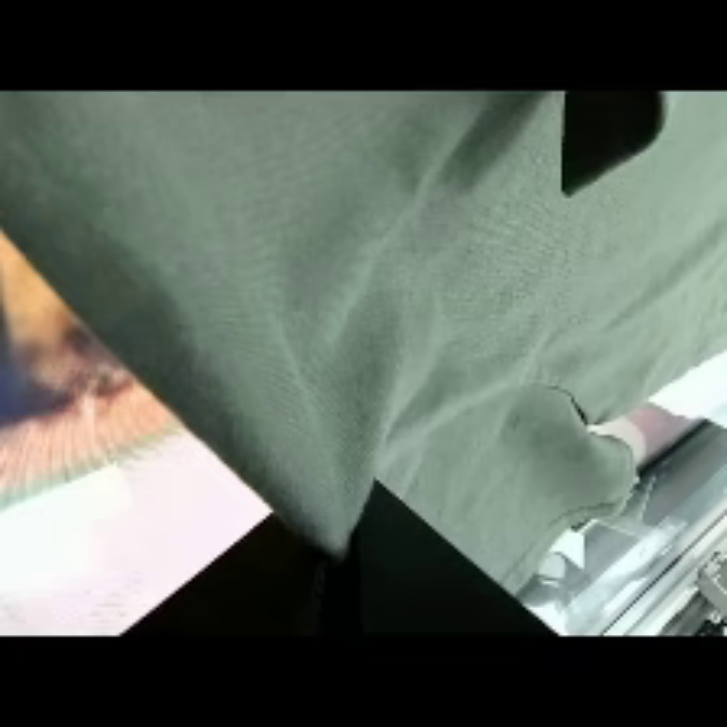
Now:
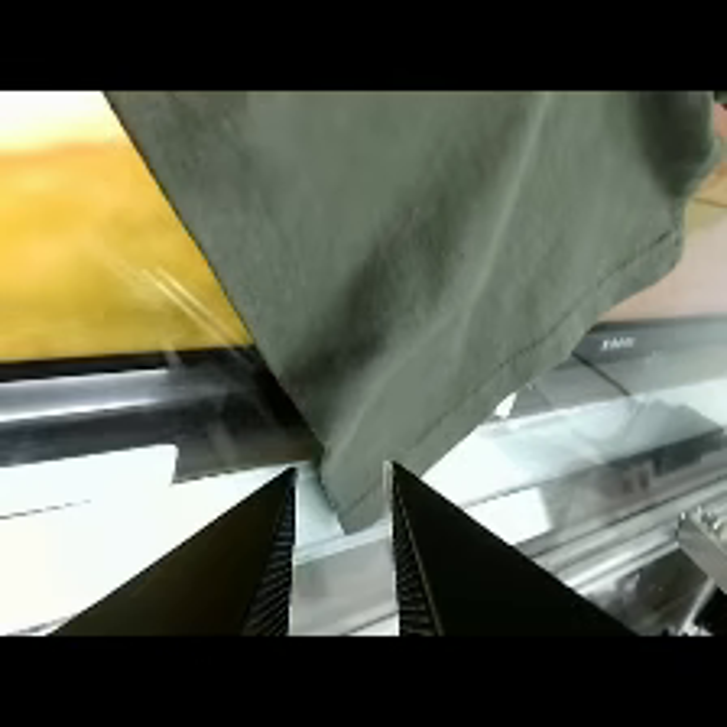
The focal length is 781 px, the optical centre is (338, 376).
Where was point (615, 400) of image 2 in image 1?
[622, 556]
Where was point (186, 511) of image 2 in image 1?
out of view
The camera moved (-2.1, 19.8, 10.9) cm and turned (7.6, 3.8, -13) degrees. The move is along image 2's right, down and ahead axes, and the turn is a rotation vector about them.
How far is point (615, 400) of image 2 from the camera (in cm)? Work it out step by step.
Same point in image 1: (622, 556)
Lens distortion: small
Without the rotation = (622, 556) rotated by (-7.6, -3.8, 13) degrees = (516, 720)
Disparity in y = 720 - 400 = 320 px
Pixels from centre = 720 - 376 = 344 px
Depth = (focal length * move down - pixels from centre * move ahead) / disparity = (781 * 19.8 - 344 * 10.9) / 320 = (15463.8 - 3749.6) / 320 = 11714.2 / 320 = 36.6 cm
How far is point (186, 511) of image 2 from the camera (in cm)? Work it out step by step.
Same point in image 1: out of view, so can't triangulate
Depth ~ 22.3 cm
